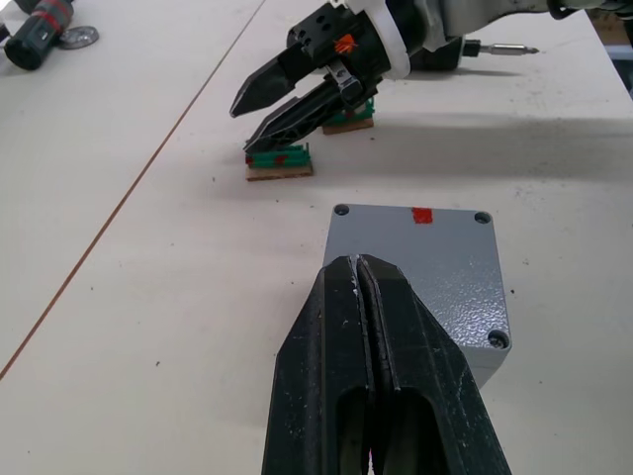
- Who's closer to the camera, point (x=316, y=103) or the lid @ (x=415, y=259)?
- It looks like the lid @ (x=415, y=259) is nearer.
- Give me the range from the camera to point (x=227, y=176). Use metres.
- 0.299 m, roughly.
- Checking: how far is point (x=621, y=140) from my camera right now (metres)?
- 0.295 m from the camera.
